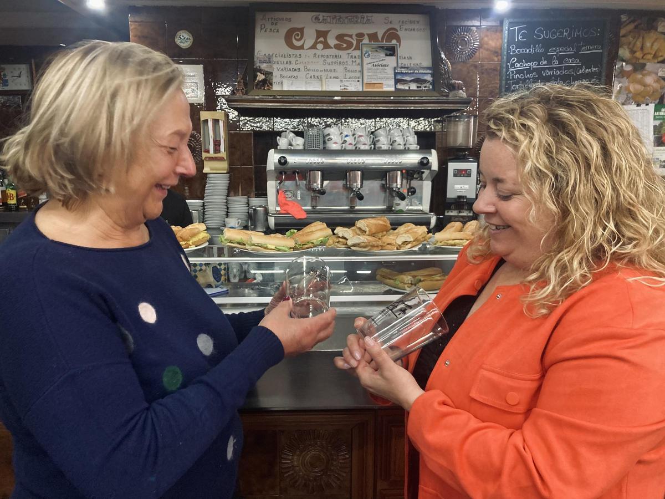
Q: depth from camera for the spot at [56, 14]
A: 357 cm.
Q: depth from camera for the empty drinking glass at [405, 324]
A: 98 cm.
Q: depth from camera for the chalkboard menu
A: 296 cm.
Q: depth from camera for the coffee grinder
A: 281 cm.
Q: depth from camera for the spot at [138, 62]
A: 84 cm.
